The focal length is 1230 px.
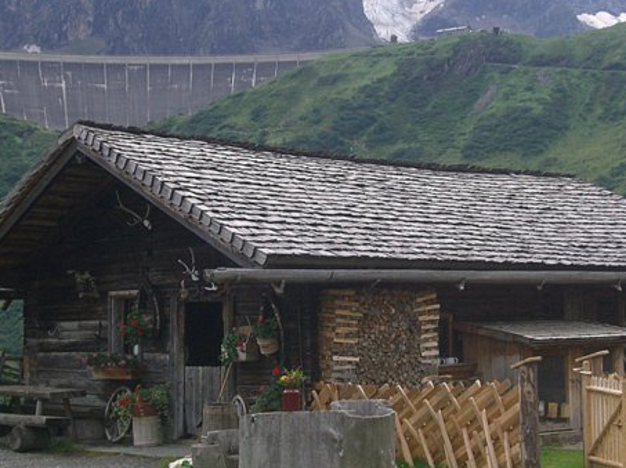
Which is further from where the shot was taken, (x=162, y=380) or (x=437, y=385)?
(x=162, y=380)

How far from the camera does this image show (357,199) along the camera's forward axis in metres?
21.5

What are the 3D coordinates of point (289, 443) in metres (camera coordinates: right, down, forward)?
(-0.26, 2.35, 13.88)

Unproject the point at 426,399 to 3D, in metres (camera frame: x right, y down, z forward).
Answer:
(1.51, 2.21, 16.39)

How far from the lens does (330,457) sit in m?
13.9

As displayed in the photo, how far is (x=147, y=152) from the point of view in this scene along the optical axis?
65.5ft

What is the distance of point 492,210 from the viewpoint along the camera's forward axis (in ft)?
78.7

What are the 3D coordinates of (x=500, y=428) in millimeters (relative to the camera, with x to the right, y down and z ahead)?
(2403, 2490, 15700)

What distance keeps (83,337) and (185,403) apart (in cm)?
345

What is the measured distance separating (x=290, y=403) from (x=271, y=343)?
125 centimetres

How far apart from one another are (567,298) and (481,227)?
7.15 feet

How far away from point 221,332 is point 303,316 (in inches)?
243

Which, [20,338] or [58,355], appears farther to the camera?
[20,338]

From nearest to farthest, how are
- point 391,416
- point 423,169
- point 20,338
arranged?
point 391,416
point 423,169
point 20,338

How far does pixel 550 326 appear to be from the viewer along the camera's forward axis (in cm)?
2146

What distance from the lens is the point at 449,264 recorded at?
19694 mm

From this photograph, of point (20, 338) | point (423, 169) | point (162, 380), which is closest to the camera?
point (162, 380)

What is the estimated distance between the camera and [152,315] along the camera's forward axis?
2124 centimetres

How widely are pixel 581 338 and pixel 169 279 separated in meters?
7.06

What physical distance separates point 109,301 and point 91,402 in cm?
184

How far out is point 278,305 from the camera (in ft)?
62.4

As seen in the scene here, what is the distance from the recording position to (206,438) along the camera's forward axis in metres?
14.5

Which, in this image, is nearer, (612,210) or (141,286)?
(141,286)
